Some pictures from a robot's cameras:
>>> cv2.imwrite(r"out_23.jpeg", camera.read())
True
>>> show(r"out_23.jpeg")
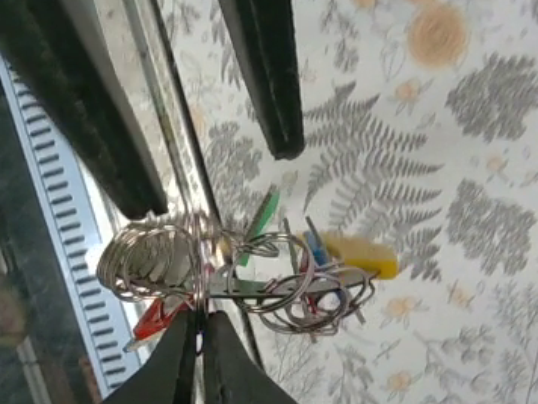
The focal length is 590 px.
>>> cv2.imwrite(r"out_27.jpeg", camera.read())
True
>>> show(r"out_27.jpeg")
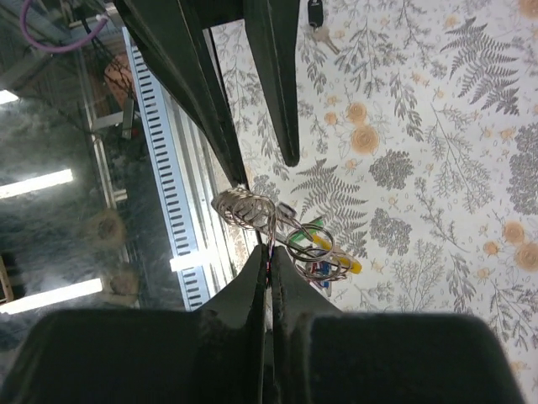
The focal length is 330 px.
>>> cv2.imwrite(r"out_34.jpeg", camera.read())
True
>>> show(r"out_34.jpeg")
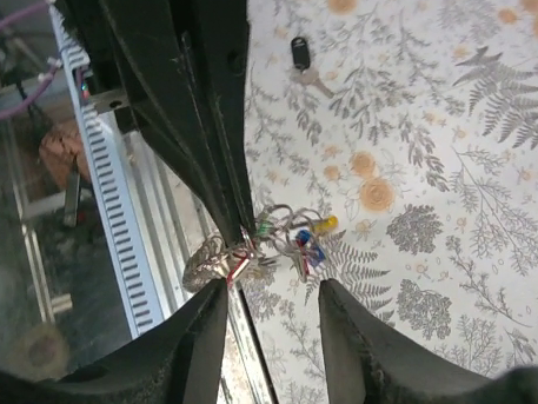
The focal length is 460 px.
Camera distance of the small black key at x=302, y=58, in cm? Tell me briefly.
58.0 cm or so.
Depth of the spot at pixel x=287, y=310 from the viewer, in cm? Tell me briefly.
Looks like 51.0 cm.
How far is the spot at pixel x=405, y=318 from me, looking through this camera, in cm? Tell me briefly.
50.0 cm from the camera.
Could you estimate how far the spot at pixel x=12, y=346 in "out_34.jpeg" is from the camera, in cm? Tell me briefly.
It's roughly 51.7 cm from the lens.
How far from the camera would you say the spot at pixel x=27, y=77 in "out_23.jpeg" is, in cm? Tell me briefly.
Close to 7.9 cm.
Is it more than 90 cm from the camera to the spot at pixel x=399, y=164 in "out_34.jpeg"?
Nope
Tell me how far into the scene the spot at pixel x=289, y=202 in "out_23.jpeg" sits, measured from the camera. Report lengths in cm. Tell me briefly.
The spot at pixel x=289, y=202 in "out_23.jpeg" sits about 44.4 cm away.
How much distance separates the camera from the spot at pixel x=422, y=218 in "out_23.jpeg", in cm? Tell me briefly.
44.0 cm from the camera.
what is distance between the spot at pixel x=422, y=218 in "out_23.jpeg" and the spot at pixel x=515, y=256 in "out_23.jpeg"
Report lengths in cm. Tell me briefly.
It comes to 7.1 cm.
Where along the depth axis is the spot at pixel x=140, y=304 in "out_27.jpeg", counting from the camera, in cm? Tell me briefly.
The spot at pixel x=140, y=304 in "out_27.jpeg" sits about 49.4 cm away.
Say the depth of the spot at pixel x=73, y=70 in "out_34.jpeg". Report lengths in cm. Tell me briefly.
Close to 60.4 cm.
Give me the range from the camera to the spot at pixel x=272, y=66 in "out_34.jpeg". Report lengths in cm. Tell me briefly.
Close to 58.7 cm.
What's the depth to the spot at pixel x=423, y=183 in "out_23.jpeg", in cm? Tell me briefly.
43.8 cm.
